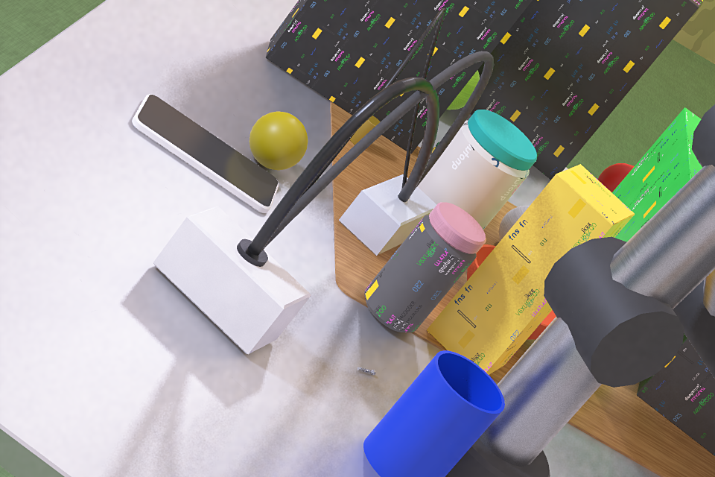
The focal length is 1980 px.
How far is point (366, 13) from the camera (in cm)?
210.2
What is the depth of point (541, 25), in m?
2.337
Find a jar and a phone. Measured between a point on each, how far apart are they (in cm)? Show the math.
Jar: at (481, 166), depth ~ 197.7 cm
Phone: at (205, 153), depth ~ 184.9 cm
Offset across the image ~ 26.6 cm
Depth offset = 197.7 - 184.9 = 12.8 cm
Total distance = sqrt(offset across the image**2 + depth offset**2) = sqrt(26.6**2 + 12.8**2) = 29.5 cm
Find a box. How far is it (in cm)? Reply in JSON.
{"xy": [523, 268], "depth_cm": 180.7}
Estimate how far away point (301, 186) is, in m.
1.584
